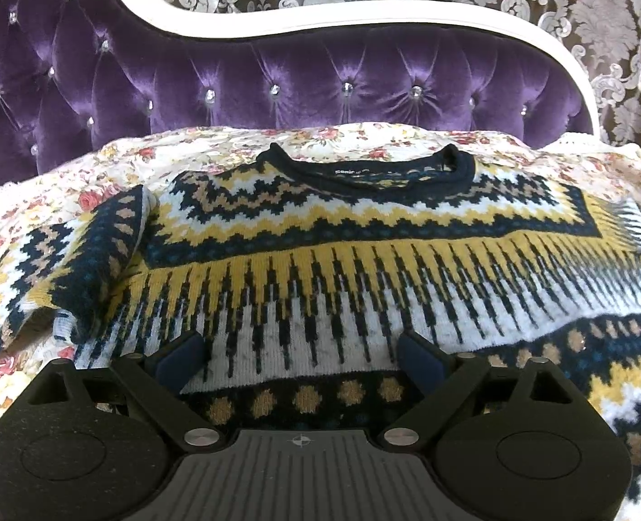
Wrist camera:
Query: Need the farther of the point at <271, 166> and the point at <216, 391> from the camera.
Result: point at <271, 166>
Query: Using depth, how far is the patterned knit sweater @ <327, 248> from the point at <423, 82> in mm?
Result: 326
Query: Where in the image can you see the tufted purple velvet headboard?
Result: <259, 80>
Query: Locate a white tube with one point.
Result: Not visible.
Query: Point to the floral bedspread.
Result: <55, 184>
